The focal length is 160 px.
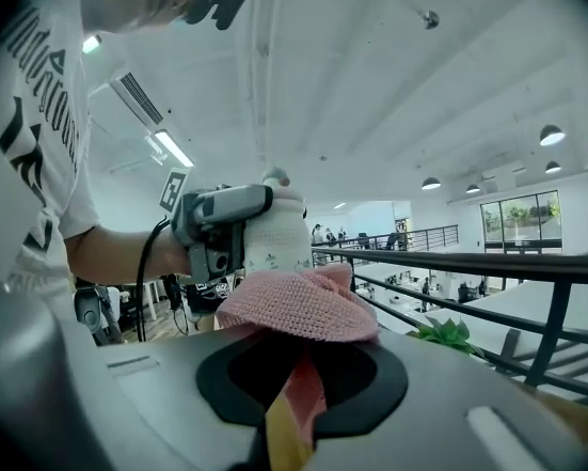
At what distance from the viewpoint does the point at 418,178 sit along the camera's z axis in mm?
4931

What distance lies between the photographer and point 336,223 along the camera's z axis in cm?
578.8

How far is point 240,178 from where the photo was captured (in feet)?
13.734

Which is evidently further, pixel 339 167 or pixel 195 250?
pixel 339 167

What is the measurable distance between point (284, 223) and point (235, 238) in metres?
0.077

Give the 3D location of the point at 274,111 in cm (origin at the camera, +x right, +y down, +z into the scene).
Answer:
(-40.7, -236.2, 267.2)

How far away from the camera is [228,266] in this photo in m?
0.209

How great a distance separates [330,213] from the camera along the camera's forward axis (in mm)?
5887

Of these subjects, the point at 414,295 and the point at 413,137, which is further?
the point at 413,137

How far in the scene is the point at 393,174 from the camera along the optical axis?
4.775m

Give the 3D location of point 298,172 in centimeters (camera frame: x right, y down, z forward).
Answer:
(10.5, -180.9, 447.6)

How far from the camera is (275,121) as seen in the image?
9.660ft

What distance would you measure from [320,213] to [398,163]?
10.929 ft

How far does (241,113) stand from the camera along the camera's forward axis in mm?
2506

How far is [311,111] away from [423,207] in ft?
18.203

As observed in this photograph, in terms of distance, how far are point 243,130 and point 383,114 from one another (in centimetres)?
300.3

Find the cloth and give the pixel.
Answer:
(296, 303)

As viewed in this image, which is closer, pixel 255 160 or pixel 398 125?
pixel 398 125

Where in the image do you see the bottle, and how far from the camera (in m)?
[277,235], 0.154 m
